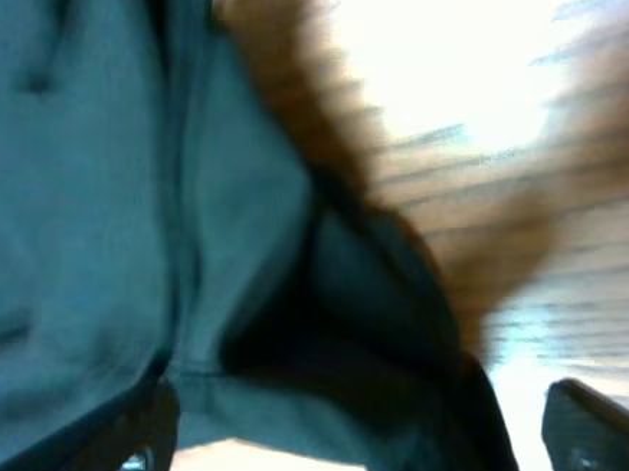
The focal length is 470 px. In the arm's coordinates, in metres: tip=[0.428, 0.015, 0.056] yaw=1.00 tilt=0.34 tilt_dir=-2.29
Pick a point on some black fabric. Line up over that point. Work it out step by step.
Black fabric: pixel (136, 245)
Spot straight below the gripper: (421, 281)
Error right in the picture ≈ -0.104 m
Error up in the picture ≈ 0.000 m
Picture right, in the arm's axes = (cos(yaw), sin(yaw)) = (cos(1.00), sin(1.00)) = (0.540, 0.841)
Picture up, in the arm's axes = (-sin(yaw), cos(yaw)) = (-0.841, 0.540)
Move = error right · picture right + error up · picture up = -0.104 · (0.540, 0.841) + 0.000 · (-0.841, 0.540) = (-0.056, -0.087) m
Target = tip + move = (0.428, 0.015) + (-0.056, -0.087) = (0.372, -0.072) m
Length of the move = √((-0.056)² + (-0.087)²) = 0.103 m
Lined up to begin with (within 0.02 m)? 0.103 ≥ 0.02, so no
